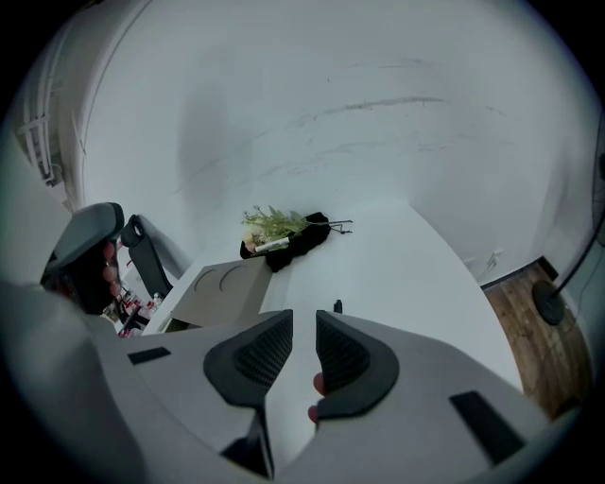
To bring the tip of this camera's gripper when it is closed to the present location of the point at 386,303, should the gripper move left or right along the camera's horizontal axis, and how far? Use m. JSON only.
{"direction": "right", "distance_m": 0.141}

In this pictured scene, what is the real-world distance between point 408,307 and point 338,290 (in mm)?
123

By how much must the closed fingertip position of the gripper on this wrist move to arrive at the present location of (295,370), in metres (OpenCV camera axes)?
(-0.005, 0.134, 0.055)

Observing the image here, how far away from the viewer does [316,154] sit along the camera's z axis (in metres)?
0.36

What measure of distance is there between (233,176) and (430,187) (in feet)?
2.10

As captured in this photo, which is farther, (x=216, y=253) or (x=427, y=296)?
(x=216, y=253)

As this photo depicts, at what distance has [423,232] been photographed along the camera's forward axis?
0.952ft

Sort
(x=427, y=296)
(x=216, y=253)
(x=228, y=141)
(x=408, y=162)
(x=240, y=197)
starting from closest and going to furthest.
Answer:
(x=427, y=296), (x=408, y=162), (x=228, y=141), (x=240, y=197), (x=216, y=253)

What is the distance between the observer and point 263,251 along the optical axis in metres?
0.38

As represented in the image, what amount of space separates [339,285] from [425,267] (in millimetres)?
172

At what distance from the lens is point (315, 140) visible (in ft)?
1.11

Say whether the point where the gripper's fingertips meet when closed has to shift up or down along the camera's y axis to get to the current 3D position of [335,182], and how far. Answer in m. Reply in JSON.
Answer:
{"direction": "up", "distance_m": 0.223}

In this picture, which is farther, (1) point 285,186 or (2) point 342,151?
(1) point 285,186

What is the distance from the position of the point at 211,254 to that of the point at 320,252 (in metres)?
0.51

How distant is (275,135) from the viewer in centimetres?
34.3

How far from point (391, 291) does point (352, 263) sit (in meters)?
0.10

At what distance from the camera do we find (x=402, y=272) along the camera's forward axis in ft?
0.76

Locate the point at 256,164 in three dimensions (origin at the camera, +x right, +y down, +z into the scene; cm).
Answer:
(-14.5, -23.2, 39.8)

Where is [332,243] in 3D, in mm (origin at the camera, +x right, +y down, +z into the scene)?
(76, 9, 369)

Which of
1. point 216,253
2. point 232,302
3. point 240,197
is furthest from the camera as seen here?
point 216,253

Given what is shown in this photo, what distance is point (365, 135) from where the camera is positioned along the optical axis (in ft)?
1.01

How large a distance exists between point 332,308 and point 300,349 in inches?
3.33

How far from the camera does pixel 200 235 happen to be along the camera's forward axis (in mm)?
622

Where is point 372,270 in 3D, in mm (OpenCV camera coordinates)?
(137, 61, 261)

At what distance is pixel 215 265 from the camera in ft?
1.24

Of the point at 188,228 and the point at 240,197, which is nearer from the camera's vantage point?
the point at 240,197

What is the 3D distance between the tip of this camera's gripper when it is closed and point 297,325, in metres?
0.15
